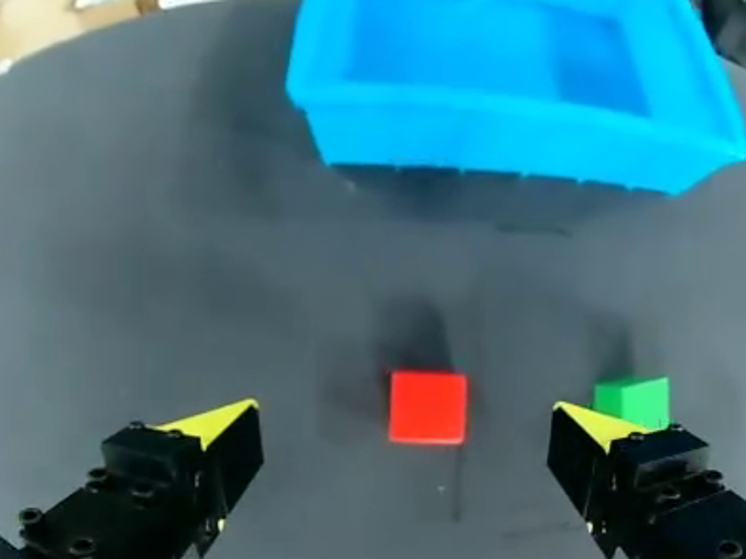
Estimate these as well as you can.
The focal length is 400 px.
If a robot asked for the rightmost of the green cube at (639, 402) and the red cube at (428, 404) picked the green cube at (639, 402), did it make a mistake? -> no
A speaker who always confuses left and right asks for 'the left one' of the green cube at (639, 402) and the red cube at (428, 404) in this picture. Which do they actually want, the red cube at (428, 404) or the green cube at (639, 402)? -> the green cube
